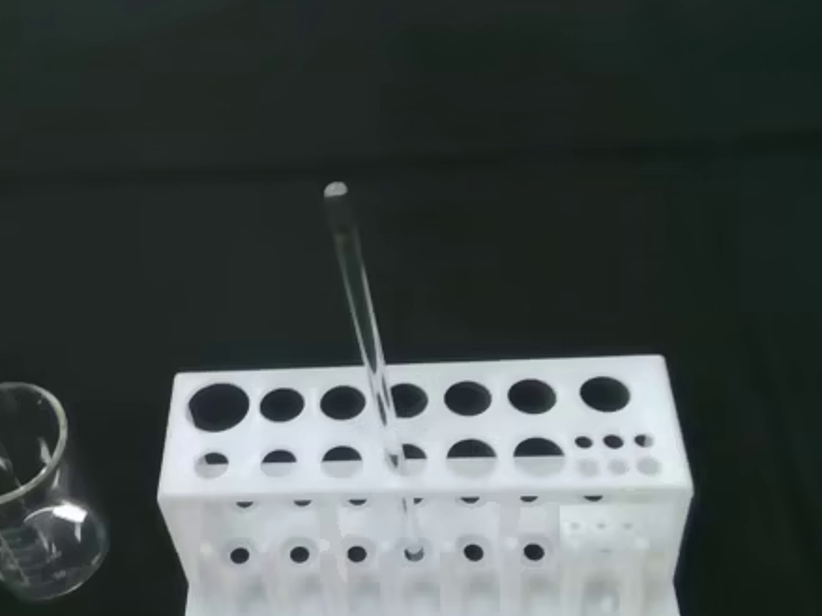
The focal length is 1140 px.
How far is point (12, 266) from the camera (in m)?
0.746
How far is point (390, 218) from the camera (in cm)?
73.1
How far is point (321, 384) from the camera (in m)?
0.536
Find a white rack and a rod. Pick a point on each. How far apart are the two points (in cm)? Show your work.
White rack: at (545, 480), depth ≈ 48.3 cm
Rod: at (345, 234), depth ≈ 40.5 cm
Gap in the image plane ≈ 13.4 cm
Depth gap = 48.3 - 40.5 = 7.8 cm
Straight-line distance = √(gap in the image plane² + depth gap²) = √(13.4² + 7.8²) = 15.5 cm
